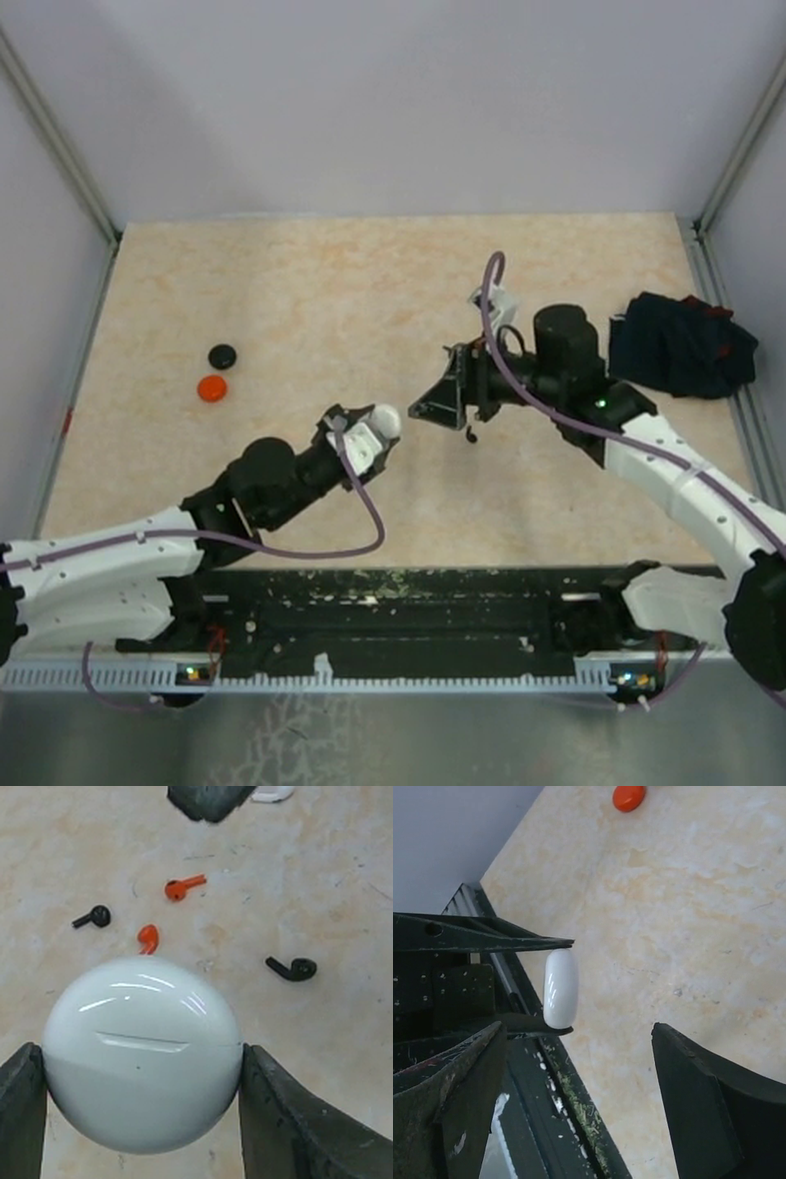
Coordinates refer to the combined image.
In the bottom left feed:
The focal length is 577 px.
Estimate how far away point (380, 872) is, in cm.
37.4
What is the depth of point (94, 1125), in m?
0.135
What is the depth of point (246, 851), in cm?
42.7
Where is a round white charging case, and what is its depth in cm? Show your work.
Position in the image: (139, 1022)
Edges: (51, 1011), (232, 1101)
Apparent span = √((232 - 51)² + (1101 - 1011)²) = 202 px
Real span ≈ 4.8 cm
Distance from the camera = focal length · real span / apparent span = 577 · 4.8 / 202 = 13.7 cm
